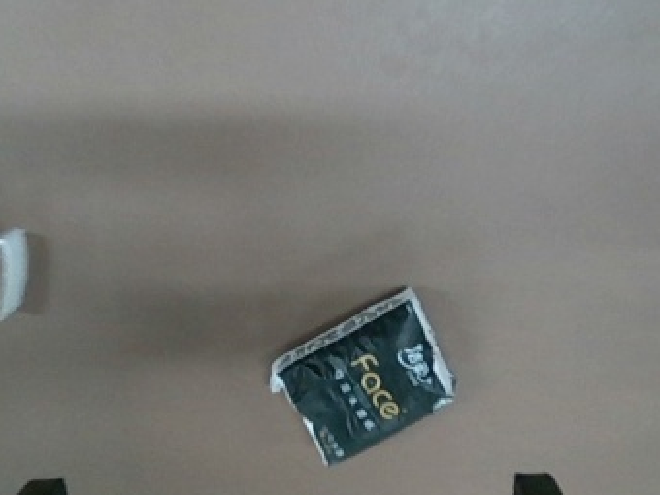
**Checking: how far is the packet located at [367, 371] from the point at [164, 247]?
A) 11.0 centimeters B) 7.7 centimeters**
A) 11.0 centimeters

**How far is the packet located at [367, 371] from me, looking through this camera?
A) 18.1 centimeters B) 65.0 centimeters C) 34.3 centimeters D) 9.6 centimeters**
C) 34.3 centimeters

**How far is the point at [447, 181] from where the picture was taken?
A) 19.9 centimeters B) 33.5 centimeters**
B) 33.5 centimeters

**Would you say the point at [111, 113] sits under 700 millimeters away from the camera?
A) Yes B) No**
A) Yes

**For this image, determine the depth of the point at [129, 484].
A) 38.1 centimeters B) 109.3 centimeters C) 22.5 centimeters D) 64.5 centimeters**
A) 38.1 centimeters

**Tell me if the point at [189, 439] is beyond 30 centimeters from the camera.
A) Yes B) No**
A) Yes

